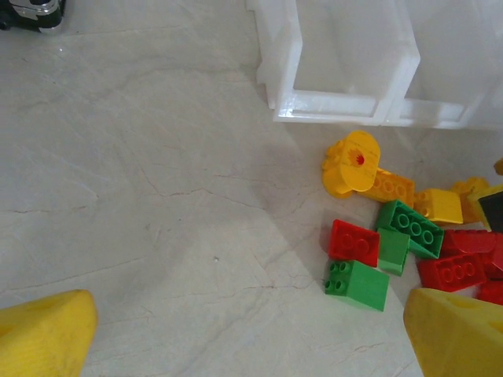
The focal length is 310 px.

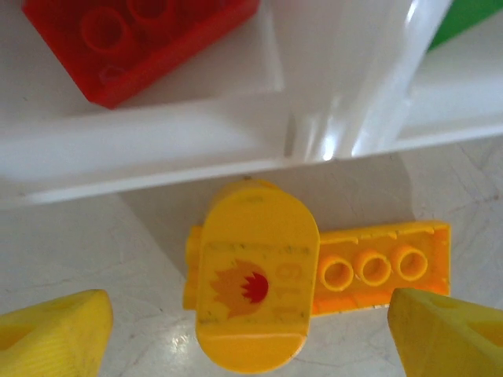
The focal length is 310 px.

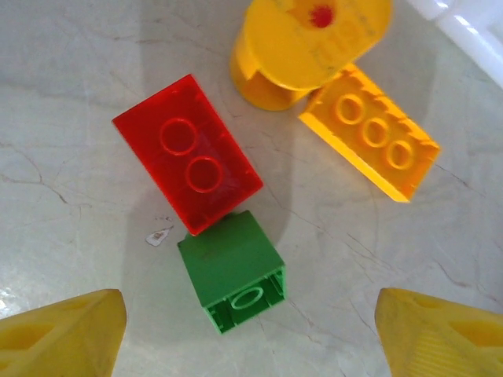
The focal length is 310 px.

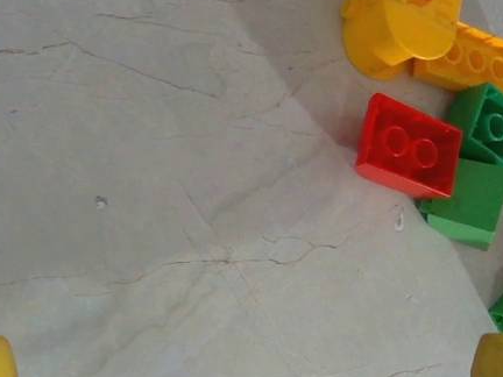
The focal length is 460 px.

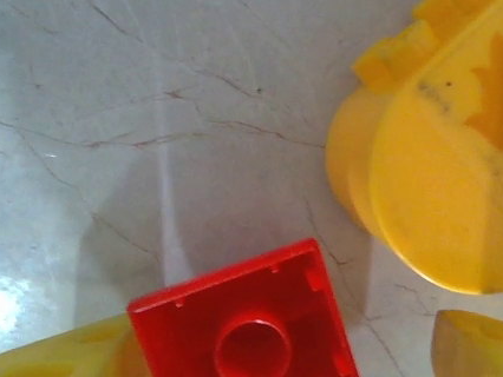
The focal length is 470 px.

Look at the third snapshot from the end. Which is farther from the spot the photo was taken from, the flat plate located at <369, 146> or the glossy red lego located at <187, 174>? the flat plate
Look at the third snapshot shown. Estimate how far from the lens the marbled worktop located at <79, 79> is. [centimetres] 11.9 centimetres
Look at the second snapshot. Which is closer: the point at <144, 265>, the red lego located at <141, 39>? the red lego located at <141, 39>
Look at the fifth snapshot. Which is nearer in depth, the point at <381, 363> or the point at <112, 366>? the point at <112, 366>
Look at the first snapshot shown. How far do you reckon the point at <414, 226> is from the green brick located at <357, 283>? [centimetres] 10.1 centimetres
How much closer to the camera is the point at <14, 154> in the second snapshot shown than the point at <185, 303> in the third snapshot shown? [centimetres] 5.6 centimetres
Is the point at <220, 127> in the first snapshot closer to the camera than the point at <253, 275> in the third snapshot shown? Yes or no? no
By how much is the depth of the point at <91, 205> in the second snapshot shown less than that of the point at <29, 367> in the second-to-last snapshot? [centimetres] 3.4 centimetres
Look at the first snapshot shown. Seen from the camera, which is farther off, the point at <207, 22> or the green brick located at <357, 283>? the point at <207, 22>
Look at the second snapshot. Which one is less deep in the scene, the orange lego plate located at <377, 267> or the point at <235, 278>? the point at <235, 278>
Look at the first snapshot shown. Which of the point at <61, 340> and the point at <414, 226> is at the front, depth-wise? the point at <61, 340>
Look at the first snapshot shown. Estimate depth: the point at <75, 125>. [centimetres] 24.5 centimetres
